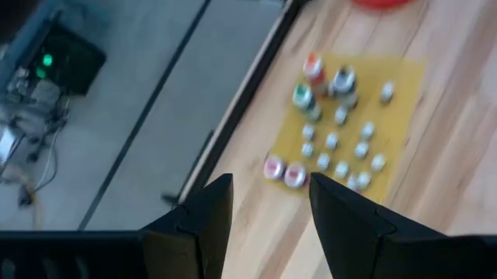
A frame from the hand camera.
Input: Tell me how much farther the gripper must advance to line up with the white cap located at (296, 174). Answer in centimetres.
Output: around 23.5 cm
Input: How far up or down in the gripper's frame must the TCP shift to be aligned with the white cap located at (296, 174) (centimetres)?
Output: 11.6 cm down
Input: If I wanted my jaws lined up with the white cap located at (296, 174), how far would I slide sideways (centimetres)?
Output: 5.6 cm to the right
